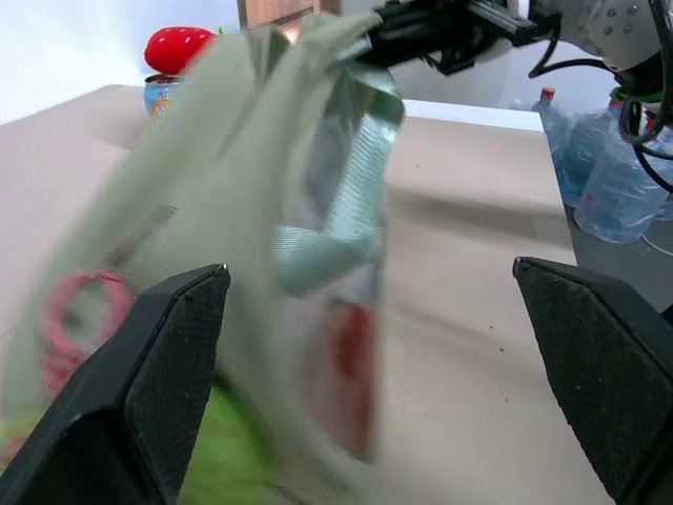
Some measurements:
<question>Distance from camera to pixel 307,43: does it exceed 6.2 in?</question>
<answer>yes</answer>
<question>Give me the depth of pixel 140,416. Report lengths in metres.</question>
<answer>0.060 m</answer>
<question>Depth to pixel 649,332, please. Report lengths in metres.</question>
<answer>0.064 m</answer>
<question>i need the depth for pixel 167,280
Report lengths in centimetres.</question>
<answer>9.4 cm</answer>
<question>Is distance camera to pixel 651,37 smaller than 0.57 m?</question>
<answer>yes</answer>
